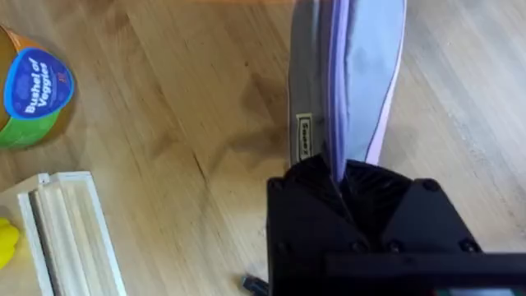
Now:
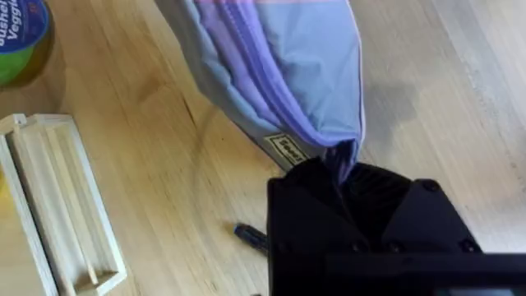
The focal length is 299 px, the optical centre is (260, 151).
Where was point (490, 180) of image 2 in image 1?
[490, 228]
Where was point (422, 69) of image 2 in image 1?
[414, 124]
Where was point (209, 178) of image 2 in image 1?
[218, 229]
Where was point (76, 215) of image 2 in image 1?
[89, 268]
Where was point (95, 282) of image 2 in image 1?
out of view
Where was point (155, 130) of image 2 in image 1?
[167, 184]
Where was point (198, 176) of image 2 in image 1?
[207, 228]
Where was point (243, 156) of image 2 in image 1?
[250, 208]
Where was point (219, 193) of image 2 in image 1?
[227, 245]
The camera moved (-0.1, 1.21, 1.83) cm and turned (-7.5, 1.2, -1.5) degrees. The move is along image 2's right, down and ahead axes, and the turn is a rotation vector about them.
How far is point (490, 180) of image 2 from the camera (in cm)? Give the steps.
Same point in image 1: (490, 228)
Lens distortion: small
With the camera's turn undone = (490, 228) rotated by (7.5, -1.2, 1.5) degrees = (473, 192)
Disparity in x = 473 - 490 = -17 px
Pixels from centre = 473 - 260 = 213 px
Depth = (focal length * move right - pixels from centre * move ahead) / disparity = (299 * (-0.1) - 213 * 1.83) / (-17) = (-29.9 - 389.79) / (-17) = -419.69 / (-17) = 24.7 cm
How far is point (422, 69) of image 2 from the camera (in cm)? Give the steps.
Same point in image 1: (414, 124)
Lens distortion: small
With the camera's turn undone = (414, 124) rotated by (7.5, -1.2, 1.5) degrees = (410, 88)
Disparity in y = 88 - 69 = 19 px
Pixels from centre = 88 - 151 = -63 px
Depth = (focal length * move down - pixels from centre * move ahead) / disparity = (299 * 1.21 - (-63) * 1.83) / 19 = (361.79 - (-115.29)) / 19 = 477.08 / 19 = 25.1 cm
